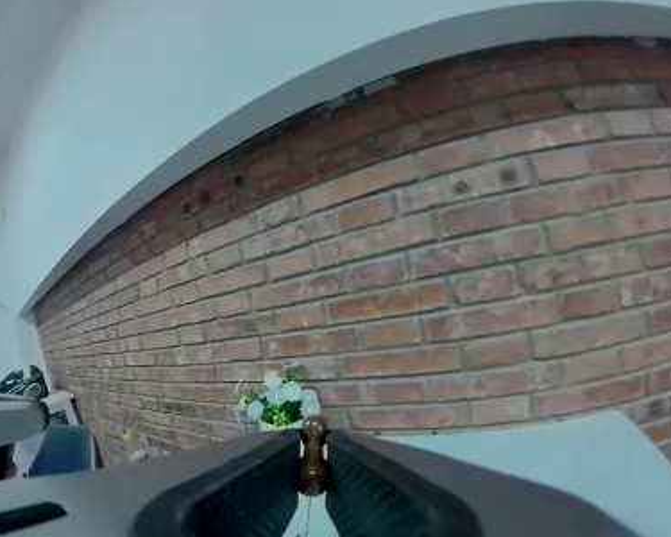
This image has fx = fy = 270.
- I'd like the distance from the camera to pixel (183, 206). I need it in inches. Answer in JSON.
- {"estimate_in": 26.5}
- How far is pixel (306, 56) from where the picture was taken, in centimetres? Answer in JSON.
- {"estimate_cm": 38.6}
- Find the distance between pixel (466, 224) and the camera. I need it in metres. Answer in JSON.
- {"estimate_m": 0.440}
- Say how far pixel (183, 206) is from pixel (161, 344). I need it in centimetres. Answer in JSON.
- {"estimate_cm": 43.7}
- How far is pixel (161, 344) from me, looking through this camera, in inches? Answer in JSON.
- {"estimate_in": 28.8}
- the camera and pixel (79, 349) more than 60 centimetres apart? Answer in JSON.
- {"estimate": true}
